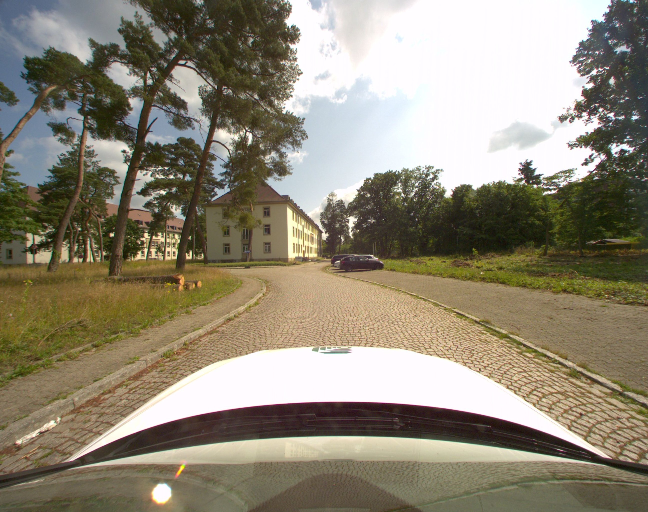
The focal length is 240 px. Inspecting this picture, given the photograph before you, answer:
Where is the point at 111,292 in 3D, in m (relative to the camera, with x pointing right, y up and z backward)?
(-5.90, -1.01, -6.60)

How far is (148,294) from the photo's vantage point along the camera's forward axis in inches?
257

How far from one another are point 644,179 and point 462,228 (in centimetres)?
2649

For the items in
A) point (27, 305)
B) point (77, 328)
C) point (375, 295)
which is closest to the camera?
point (77, 328)

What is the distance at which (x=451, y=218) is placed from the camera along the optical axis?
227ft

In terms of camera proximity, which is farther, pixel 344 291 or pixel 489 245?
pixel 489 245

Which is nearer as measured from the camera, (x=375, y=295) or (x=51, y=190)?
(x=375, y=295)

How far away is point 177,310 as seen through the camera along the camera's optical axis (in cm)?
648

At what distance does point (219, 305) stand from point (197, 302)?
65 cm

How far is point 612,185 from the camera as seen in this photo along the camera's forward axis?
3616cm

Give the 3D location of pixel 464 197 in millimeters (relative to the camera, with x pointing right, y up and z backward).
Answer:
(34849, 14433, -61929)

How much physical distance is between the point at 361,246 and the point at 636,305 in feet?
204

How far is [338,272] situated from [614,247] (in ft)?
137

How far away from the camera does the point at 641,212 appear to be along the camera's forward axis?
30930mm

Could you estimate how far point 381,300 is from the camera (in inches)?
317

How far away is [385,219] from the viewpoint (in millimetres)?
70427

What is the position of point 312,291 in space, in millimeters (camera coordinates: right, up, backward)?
(-693, -1541, -10287)

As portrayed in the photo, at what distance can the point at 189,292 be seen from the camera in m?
8.13

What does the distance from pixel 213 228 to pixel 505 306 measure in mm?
50986

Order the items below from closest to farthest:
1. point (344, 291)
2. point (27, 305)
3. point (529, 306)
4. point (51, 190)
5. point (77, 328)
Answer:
point (77, 328) → point (27, 305) → point (529, 306) → point (344, 291) → point (51, 190)

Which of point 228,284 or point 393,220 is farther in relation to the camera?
point 393,220

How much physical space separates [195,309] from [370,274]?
1386 centimetres

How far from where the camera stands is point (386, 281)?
1409cm
